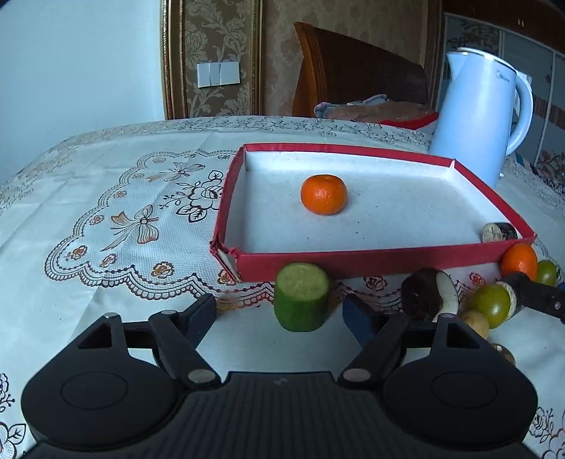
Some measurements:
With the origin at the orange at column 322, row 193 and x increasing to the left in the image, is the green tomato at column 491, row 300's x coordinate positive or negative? negative
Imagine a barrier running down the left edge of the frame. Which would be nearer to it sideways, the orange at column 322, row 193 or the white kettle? the orange
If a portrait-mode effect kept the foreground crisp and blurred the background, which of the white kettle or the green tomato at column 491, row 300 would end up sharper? the green tomato
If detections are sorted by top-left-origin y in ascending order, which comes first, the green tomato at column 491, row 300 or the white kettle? the white kettle
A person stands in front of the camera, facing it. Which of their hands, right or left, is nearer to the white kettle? left
